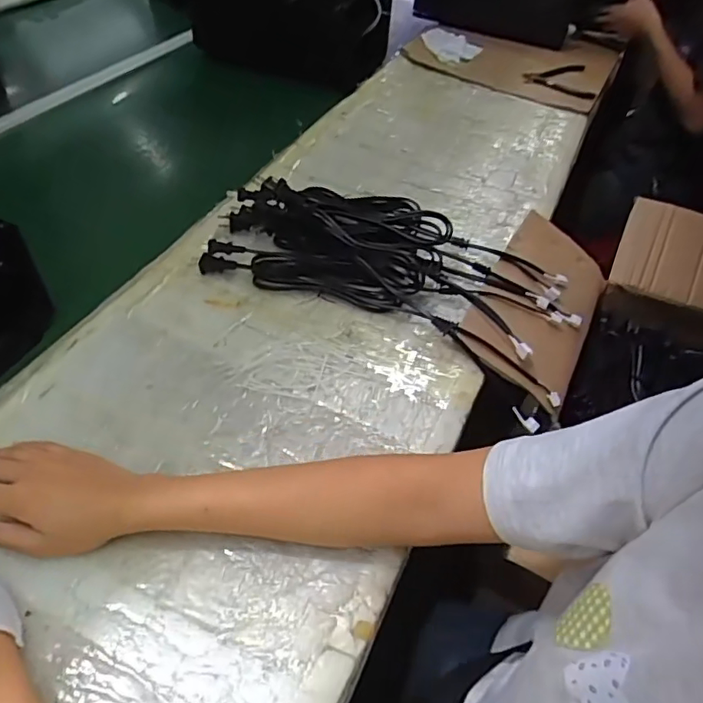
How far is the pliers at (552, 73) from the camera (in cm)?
114.9
